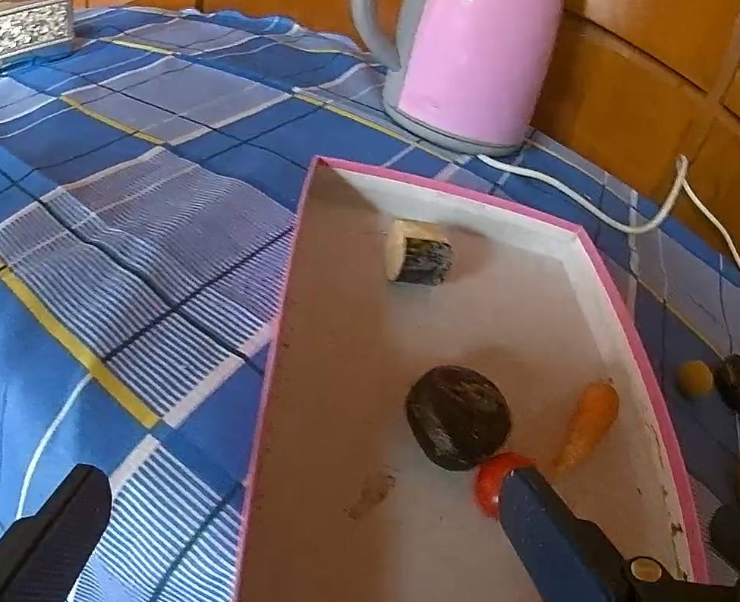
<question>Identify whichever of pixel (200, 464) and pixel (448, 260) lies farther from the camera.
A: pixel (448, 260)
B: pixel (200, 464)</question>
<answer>A</answer>
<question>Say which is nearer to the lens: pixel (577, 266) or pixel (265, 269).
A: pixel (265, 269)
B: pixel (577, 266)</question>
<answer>A</answer>
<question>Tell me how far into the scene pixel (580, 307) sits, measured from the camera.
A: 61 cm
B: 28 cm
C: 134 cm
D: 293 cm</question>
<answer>B</answer>
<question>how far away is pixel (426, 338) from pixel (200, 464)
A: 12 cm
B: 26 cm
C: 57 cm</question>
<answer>A</answer>
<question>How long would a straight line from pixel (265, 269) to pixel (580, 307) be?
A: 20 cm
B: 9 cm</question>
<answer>A</answer>
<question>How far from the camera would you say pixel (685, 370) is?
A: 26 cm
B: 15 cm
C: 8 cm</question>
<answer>A</answer>
